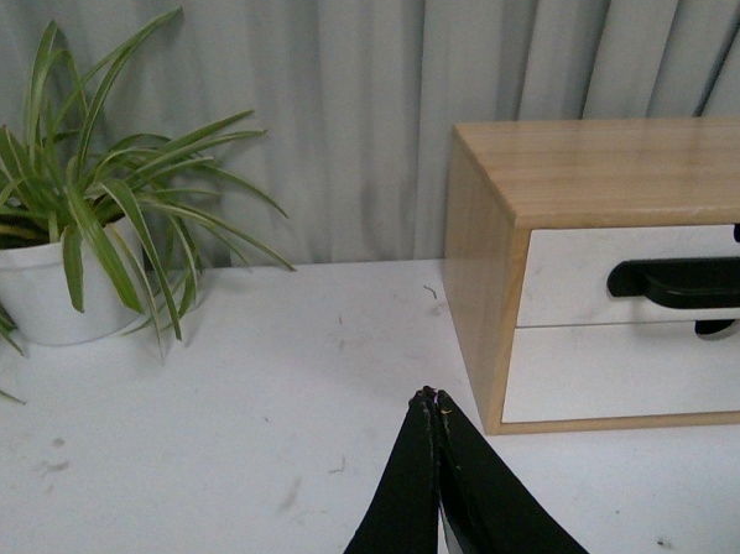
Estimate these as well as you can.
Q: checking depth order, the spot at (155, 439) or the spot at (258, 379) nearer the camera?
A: the spot at (155, 439)
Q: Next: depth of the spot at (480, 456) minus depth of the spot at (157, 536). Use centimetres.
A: -27.7 cm
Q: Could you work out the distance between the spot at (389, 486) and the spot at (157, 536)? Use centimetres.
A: 36.0 cm
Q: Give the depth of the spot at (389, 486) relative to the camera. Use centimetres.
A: 7.1 cm
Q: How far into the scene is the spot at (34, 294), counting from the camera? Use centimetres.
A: 49.7 cm
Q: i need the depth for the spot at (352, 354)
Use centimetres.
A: 52.9 cm
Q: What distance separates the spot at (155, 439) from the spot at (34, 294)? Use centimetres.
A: 20.6 cm
